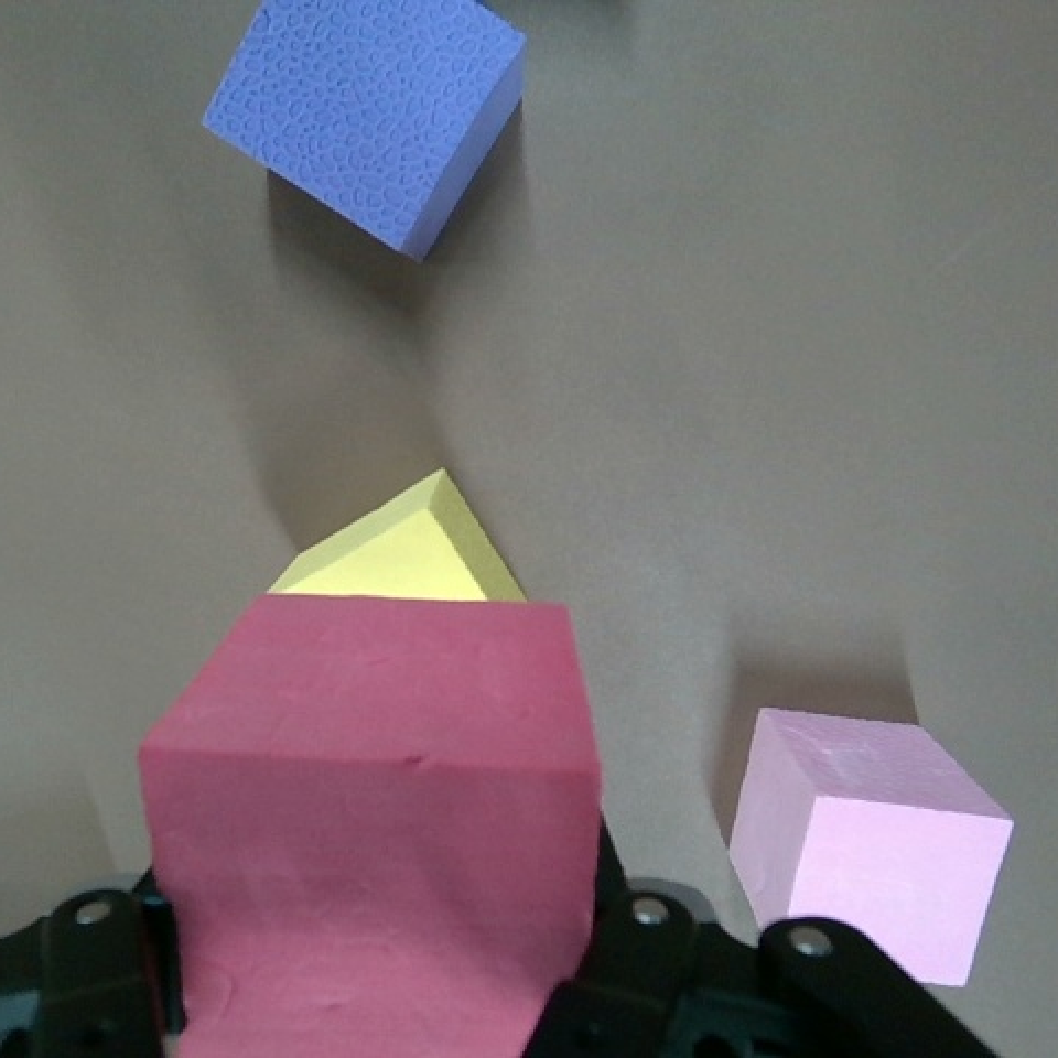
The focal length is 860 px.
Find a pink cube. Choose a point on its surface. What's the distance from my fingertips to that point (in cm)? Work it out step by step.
Where the fingertips would meet: at (400, 861), depth ≈ 16.4 cm
Pink cube: at (371, 781), depth ≈ 11.1 cm
Ahead = object depth - fingertip depth = 11.1 - 16.4 = -5.3 cm
Right of the fingertips ≈ -0.1 cm
Down from the fingertips ≈ -3.1 cm
Distance = √(ahead² + right² + down²) = √((-5.3)² + (-0.1)² + (-3.1)²) = 6.1 cm
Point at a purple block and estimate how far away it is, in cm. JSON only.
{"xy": [867, 827], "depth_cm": 25.7}
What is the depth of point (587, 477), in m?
0.29
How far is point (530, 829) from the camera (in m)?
0.11
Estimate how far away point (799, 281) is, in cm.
27.5
